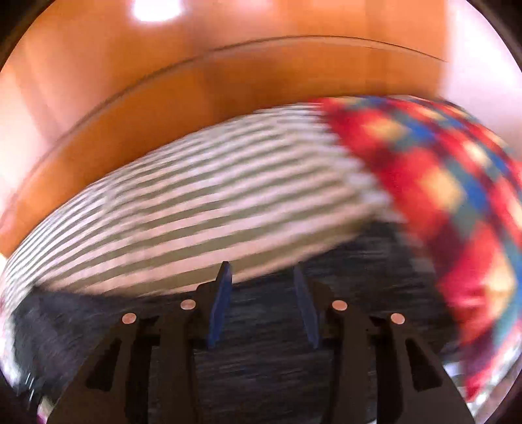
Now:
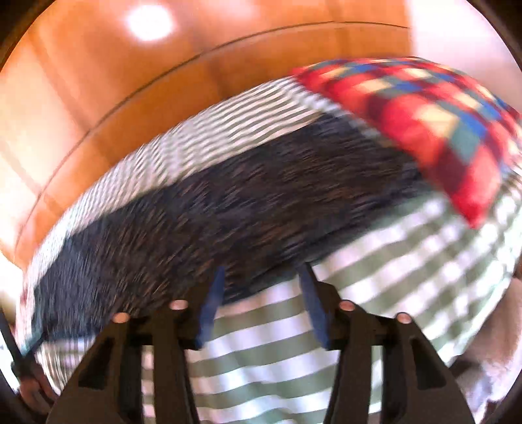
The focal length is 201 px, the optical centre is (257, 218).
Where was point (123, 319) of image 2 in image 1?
on the gripper
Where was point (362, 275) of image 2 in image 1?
out of view
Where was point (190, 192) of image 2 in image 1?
hidden
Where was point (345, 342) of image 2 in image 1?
on the gripper
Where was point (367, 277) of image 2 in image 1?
out of view
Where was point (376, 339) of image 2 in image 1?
on the gripper
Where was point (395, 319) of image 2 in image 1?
on the gripper
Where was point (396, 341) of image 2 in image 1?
on the gripper
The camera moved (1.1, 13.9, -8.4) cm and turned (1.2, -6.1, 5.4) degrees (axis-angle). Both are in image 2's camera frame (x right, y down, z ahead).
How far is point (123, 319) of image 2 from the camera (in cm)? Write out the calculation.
In image 1: it moves with the camera, so can't triangulate
Depth by eye ≈ 6.1 cm
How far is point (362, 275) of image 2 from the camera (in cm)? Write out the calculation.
In image 1: out of view, so can't triangulate
Depth by eye ≈ 11.6 cm
